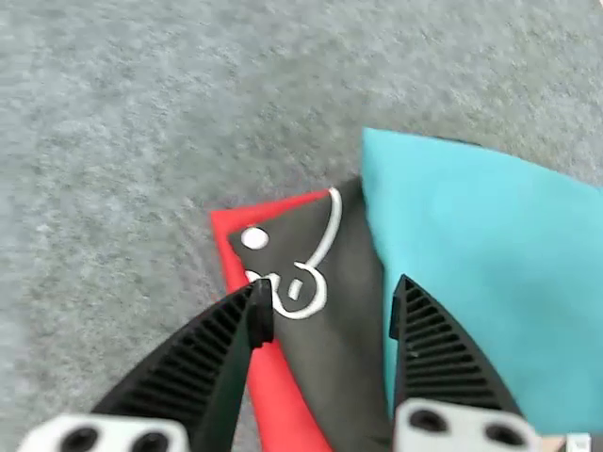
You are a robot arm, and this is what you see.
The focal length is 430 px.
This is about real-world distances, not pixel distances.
[INFO] direct distance the spot at (427, 420)–the spot at (436, 355): 2.0 cm
[INFO] shallower of the spot at (304, 351) and the spot at (149, 203): The spot at (304, 351)
[INFO] distance from the spot at (57, 376) to the spot at (304, 351): 12.3 cm
[INFO] Euclidean the spot at (149, 203)–the spot at (407, 24): 20.6 cm
[INFO] nearest to cam (the spot at (436, 355)|the spot at (571, 120)): The spot at (436, 355)
